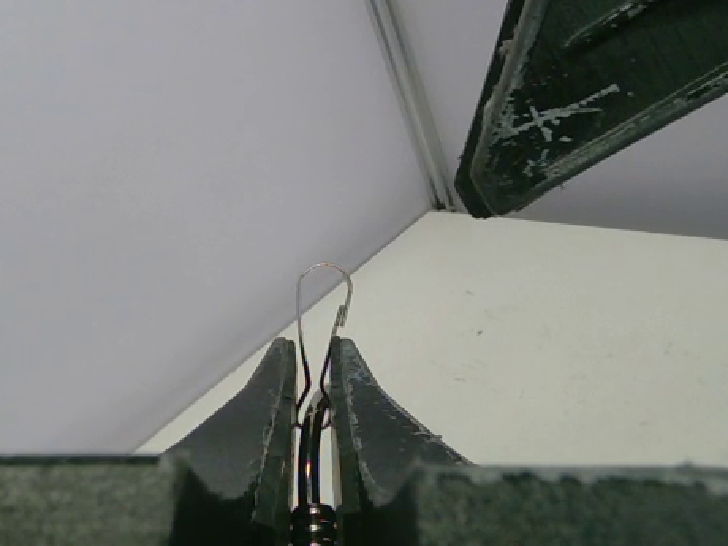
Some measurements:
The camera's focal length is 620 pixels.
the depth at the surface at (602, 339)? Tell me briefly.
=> The surface at (602, 339) lies at roughly 0.613 m from the camera.
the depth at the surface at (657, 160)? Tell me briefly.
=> The surface at (657, 160) lies at roughly 0.744 m from the camera.
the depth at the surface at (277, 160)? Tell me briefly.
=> The surface at (277, 160) lies at roughly 0.821 m from the camera.
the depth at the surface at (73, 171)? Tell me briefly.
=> The surface at (73, 171) lies at roughly 0.650 m from the camera.
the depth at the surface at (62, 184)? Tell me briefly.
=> The surface at (62, 184) lies at roughly 0.644 m from the camera.
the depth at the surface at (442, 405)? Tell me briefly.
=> The surface at (442, 405) lies at roughly 0.609 m from the camera.
